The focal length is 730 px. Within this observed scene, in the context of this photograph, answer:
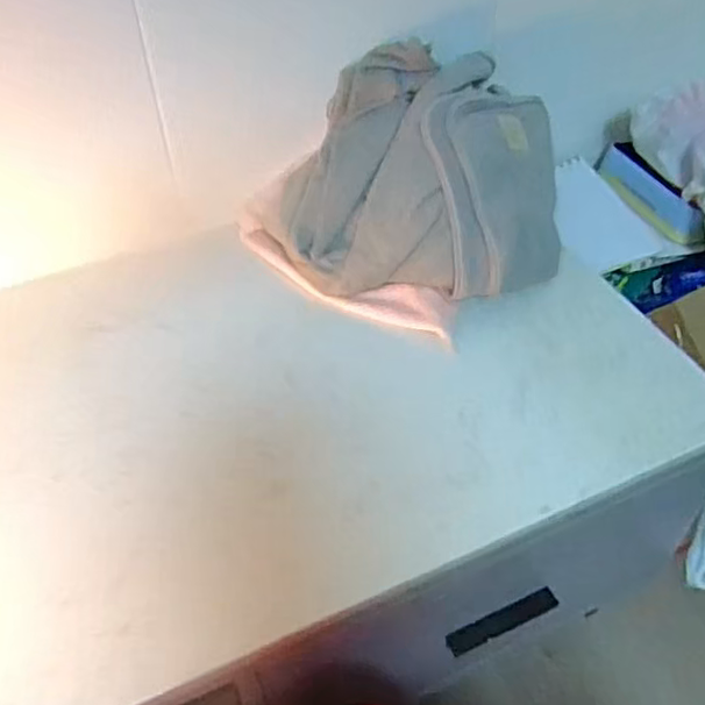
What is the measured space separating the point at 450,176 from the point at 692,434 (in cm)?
33.9

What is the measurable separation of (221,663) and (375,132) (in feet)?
1.76

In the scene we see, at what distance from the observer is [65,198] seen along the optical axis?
965 millimetres

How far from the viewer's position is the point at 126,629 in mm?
556

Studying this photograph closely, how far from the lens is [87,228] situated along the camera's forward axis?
3.287 feet

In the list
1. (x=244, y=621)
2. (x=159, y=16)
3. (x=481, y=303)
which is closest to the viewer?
(x=244, y=621)

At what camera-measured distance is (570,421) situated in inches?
26.45

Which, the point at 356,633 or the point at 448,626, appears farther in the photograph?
the point at 448,626

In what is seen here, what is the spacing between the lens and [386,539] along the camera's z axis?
23.56 inches

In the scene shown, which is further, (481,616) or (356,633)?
(481,616)

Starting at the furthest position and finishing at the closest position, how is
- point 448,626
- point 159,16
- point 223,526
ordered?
point 159,16 → point 448,626 → point 223,526

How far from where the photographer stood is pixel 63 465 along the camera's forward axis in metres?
0.66

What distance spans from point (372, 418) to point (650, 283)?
0.50 metres

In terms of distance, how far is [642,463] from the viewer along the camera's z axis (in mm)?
627

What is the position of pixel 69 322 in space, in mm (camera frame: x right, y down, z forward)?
(-294, -31, 762)

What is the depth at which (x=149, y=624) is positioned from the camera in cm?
56.1

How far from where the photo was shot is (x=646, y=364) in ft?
2.38

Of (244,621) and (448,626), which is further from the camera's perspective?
(448,626)

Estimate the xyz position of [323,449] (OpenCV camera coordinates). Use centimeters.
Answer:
(-2.6, 8.8, 66.2)

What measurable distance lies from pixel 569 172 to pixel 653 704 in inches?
28.17

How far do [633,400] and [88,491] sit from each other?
0.50 metres

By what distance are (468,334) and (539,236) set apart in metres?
0.13

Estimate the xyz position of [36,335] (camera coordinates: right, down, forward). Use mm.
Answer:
(-322, -17, 747)
